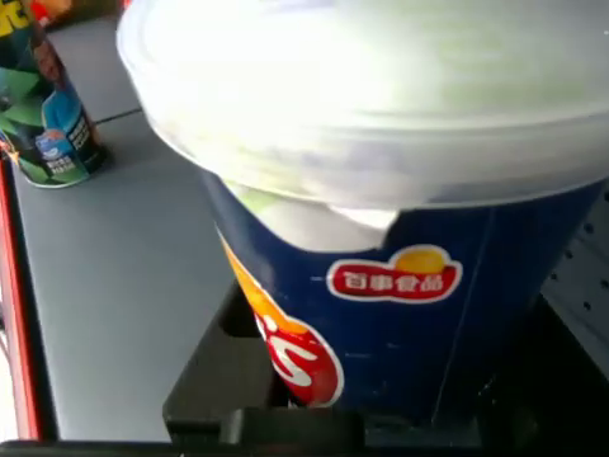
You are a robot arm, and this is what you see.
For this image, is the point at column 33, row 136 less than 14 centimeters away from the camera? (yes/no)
No
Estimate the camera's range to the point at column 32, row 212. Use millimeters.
338 millimeters
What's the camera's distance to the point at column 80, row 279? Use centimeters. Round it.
29 centimeters
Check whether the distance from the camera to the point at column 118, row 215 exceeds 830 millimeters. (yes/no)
No
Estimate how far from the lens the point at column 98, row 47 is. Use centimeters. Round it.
51 centimeters
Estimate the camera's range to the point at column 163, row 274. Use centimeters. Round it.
29 centimeters
